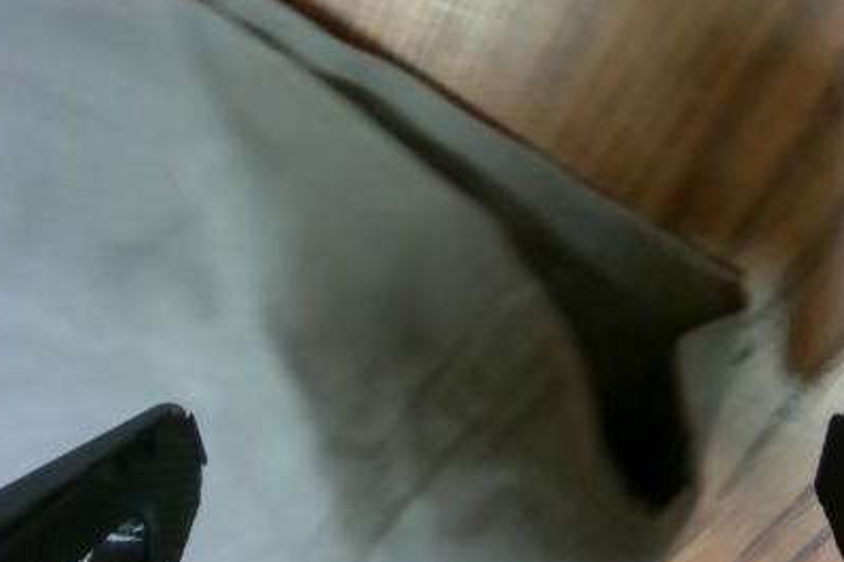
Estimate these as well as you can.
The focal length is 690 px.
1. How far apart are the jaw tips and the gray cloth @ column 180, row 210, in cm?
Close to 6.8 centimeters.
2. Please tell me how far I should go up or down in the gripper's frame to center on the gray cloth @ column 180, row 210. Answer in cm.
Move the gripper 2.0 centimeters up.
